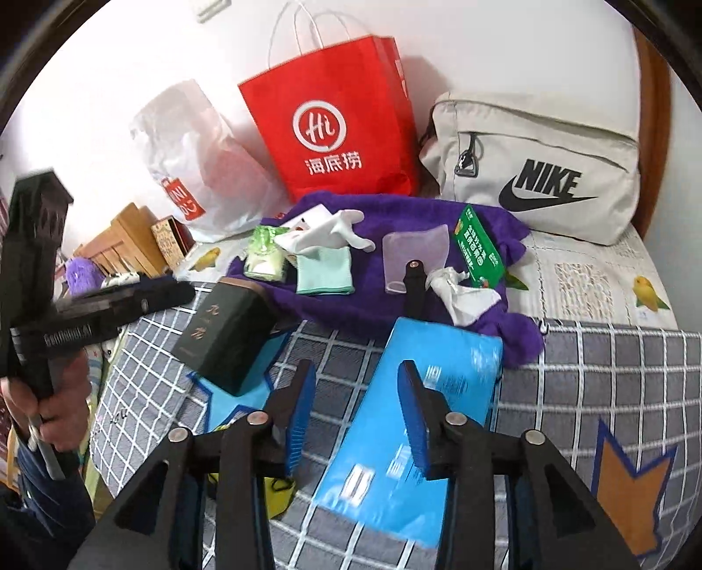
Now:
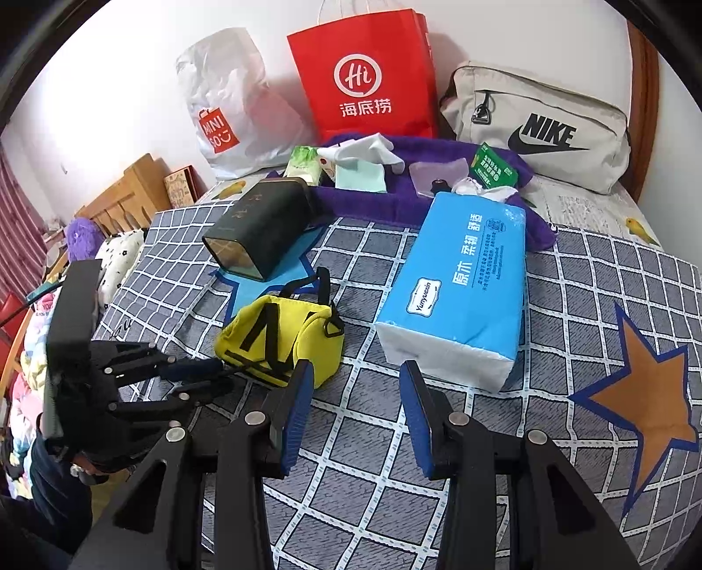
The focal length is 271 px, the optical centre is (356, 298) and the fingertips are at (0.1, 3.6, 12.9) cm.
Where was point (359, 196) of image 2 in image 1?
[316, 305]
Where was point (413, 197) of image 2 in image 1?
[375, 309]
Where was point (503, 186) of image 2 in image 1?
[485, 287]
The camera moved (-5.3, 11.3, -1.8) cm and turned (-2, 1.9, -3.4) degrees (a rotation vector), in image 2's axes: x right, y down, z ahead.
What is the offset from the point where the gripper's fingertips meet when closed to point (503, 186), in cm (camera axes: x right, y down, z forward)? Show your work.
Same point in image 1: (485, 287)
Lens distortion: too large to triangulate
Depth ≈ 24.6 cm
Right of the camera ≈ 16.1 cm
Down from the camera ≈ -12.3 cm
From the fingertips = (right, down, depth) - fingertips = (16.1, -12.3, 24.6) - (0.1, 3.6, 12.9) = (16.0, -15.9, 11.7) cm
Between the fingers? no
